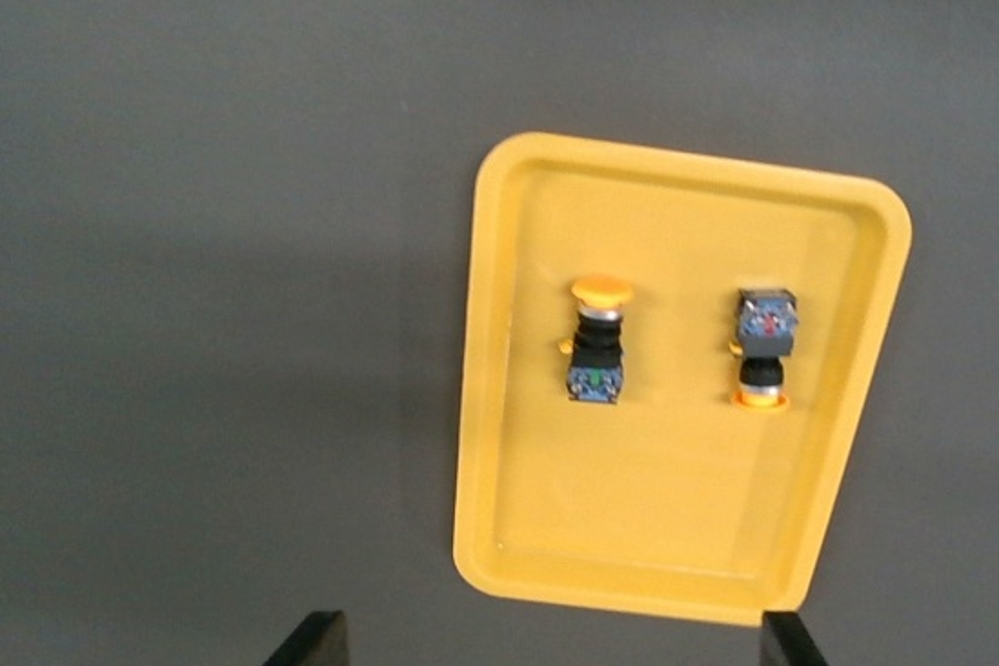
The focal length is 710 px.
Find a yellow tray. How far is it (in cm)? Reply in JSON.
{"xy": [668, 503], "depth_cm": 53.2}
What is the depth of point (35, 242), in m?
0.470
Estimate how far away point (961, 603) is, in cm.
55.9
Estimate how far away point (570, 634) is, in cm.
58.1
